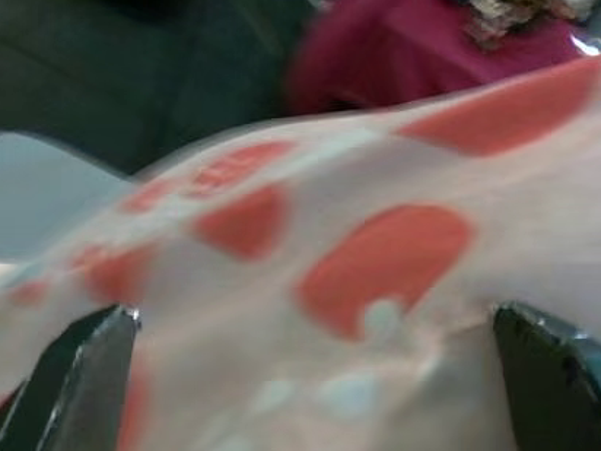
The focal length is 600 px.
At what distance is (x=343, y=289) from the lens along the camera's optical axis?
0.13m

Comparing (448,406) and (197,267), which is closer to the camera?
(448,406)

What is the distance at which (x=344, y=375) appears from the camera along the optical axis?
11.9 centimetres

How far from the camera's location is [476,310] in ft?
0.37

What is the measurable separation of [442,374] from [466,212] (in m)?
0.04

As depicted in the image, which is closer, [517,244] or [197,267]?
[517,244]

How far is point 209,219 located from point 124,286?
3.3cm

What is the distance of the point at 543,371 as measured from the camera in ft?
0.30

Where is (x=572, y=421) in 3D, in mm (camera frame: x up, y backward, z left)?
(-27, -81, -37)

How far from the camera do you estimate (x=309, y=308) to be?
133 mm

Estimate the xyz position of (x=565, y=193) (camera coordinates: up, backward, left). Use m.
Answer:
(0.006, -0.125, -0.054)

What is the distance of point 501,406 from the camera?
93 mm

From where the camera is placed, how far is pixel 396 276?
0.13m

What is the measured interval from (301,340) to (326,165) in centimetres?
5.5

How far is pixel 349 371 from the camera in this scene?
0.12m

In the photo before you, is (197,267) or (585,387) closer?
(585,387)

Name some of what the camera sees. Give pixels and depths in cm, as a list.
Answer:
- pillow (388, 264): 13.1 cm
